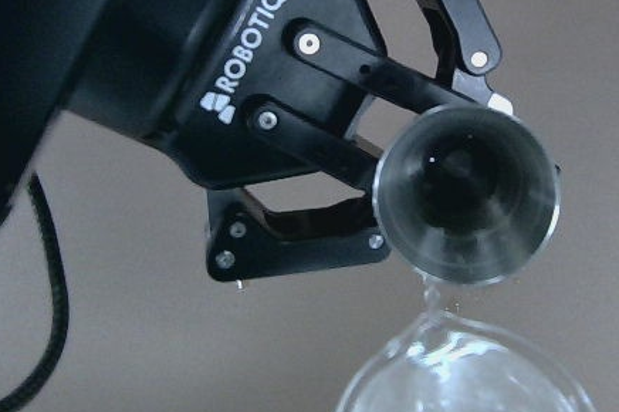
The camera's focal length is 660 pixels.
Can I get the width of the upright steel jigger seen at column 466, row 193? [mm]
~46 mm
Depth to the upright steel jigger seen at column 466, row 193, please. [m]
~0.207 m
